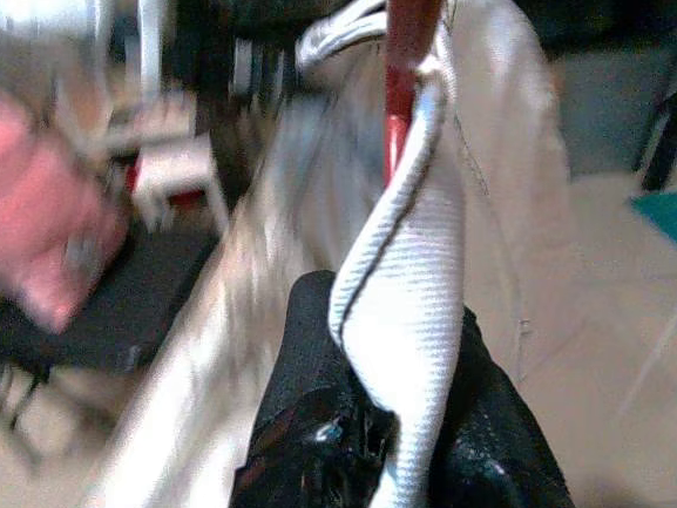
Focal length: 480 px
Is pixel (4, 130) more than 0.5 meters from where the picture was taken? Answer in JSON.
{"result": true}

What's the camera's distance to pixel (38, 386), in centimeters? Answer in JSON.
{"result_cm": 89}

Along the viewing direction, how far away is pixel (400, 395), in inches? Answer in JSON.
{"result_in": 2}

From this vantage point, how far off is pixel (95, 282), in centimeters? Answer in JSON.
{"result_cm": 92}

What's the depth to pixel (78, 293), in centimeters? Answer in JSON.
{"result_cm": 87}

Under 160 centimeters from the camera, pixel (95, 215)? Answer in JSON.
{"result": true}

